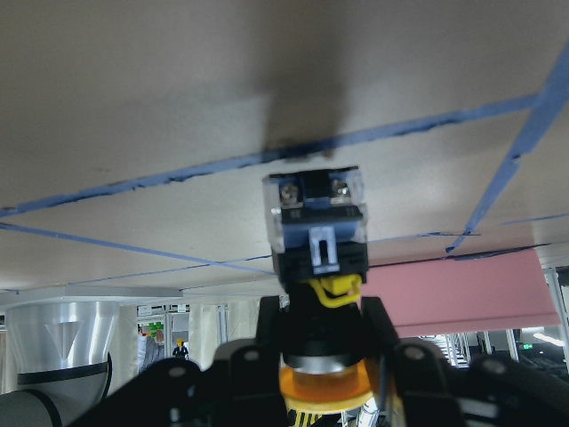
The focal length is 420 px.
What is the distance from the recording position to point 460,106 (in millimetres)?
125

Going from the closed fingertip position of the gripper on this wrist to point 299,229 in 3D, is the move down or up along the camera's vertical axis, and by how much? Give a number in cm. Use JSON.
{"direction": "up", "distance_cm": 3.4}

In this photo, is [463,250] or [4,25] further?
[463,250]

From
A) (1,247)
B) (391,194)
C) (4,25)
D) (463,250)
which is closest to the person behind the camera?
(4,25)

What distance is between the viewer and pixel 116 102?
107 mm

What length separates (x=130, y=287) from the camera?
1.818 ft

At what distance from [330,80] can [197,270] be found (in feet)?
1.25

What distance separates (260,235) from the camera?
0.977ft

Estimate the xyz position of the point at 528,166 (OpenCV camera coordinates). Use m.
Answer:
(0.109, -0.021, 0.191)

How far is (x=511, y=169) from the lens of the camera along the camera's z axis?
194mm

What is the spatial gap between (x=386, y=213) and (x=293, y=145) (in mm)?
136

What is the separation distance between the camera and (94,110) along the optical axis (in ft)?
0.36

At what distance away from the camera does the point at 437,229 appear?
0.35 meters

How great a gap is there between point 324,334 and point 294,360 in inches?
0.51

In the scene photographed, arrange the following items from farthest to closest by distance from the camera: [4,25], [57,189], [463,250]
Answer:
[463,250]
[57,189]
[4,25]

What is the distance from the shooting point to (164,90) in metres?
0.10

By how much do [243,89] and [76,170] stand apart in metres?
0.08

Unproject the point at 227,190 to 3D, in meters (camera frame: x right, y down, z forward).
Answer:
(-0.029, -0.009, 0.186)

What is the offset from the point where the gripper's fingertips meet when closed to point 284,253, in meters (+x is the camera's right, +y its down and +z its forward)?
(-0.014, -0.026, -0.031)

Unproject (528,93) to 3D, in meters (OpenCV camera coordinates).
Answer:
(0.069, -0.034, 0.121)

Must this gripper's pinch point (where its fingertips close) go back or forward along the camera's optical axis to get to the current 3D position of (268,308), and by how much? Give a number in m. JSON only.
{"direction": "back", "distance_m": 0.022}

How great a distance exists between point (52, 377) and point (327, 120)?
572mm

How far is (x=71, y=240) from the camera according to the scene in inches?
10.04

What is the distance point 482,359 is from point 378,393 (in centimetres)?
3.3

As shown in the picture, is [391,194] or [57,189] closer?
[57,189]

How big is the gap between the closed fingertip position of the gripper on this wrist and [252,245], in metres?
0.18
